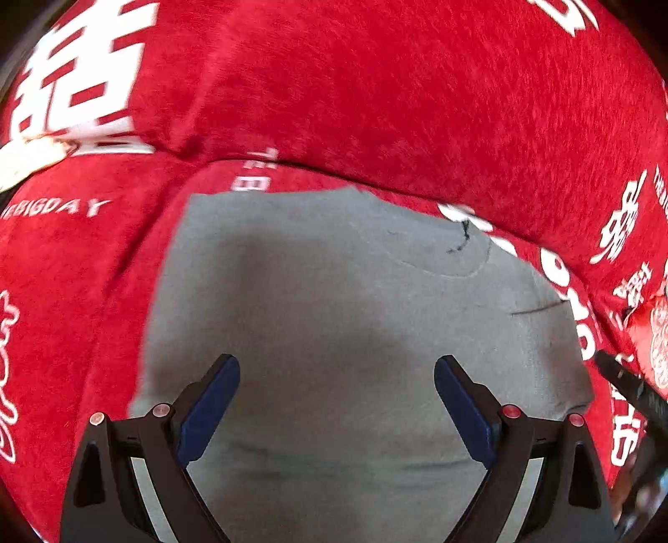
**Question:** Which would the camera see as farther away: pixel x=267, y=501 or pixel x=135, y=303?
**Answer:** Pixel x=135, y=303.

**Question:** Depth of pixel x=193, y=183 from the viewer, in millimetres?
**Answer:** Approximately 241 millimeters.

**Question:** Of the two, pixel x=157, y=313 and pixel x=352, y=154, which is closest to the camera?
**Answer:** Pixel x=157, y=313.

